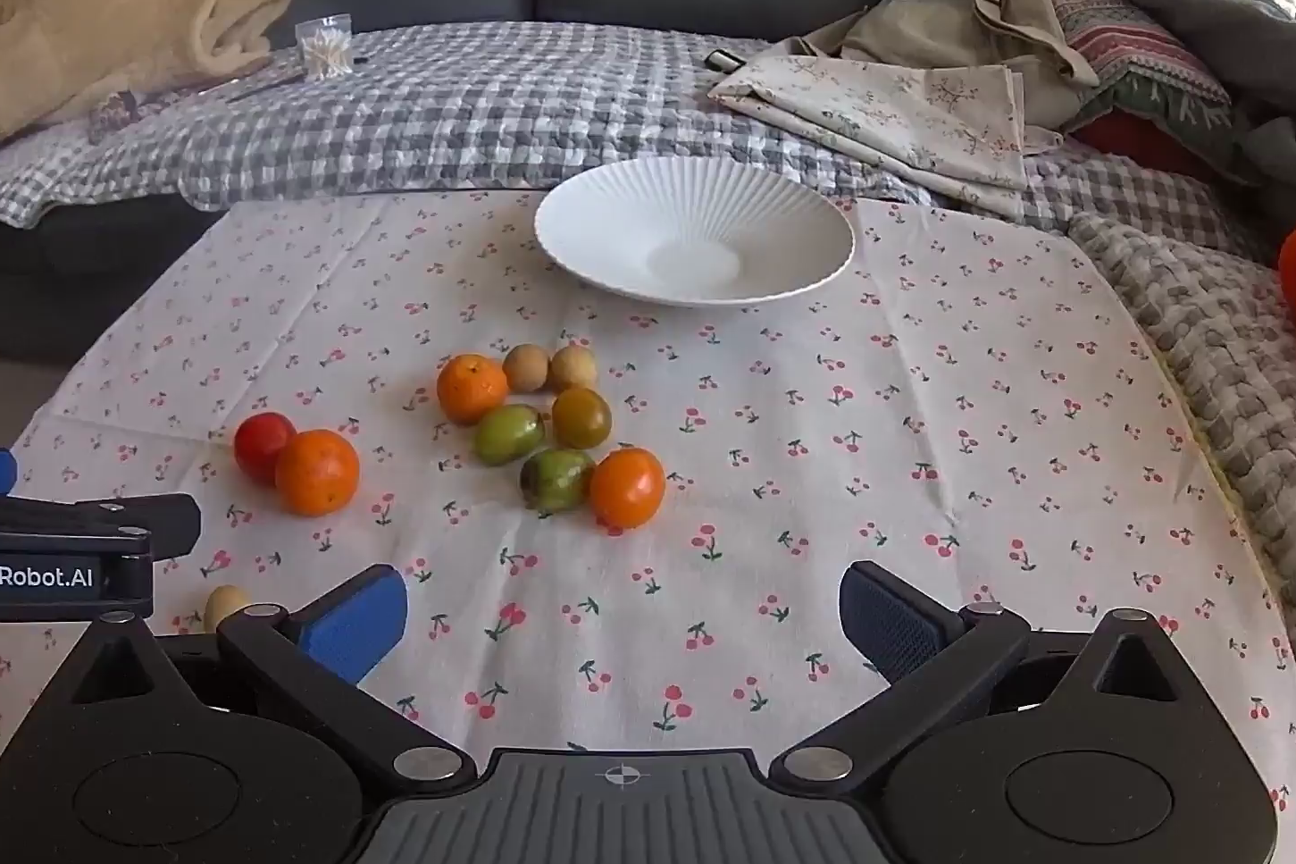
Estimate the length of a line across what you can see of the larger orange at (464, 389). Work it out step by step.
Physical size ≈ 3.9 cm
Edges: (441, 408), (499, 363)
Size in pixels = √((499 − 441)² + (408 − 363)²) = 73 px
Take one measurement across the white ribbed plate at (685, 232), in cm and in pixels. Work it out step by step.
Physical size ≈ 21.7 cm
Edges: (535, 228), (853, 235)
Size in pixels = √((853 − 535)² + (235 − 228)²) = 318 px
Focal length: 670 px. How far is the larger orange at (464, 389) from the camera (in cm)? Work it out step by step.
Depth = focal length × physical size / size in pixels = 670 × 3.9 / 73 = 35.8 cm
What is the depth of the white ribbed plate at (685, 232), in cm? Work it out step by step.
Depth = focal length × physical size / size in pixels = 670 × 21.7 / 318 = 45.7 cm
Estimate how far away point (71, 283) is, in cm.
69.5
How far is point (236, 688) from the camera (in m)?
0.08
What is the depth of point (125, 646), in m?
0.07
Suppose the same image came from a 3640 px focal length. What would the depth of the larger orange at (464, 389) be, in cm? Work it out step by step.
Depth = focal length × physical size / size in pixels = 3640 × 3.9 / 73 = 194.5 cm
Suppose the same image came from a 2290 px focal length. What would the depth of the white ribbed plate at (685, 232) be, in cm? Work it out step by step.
Depth = focal length × physical size / size in pixels = 2290 × 21.7 / 318 = 156.3 cm
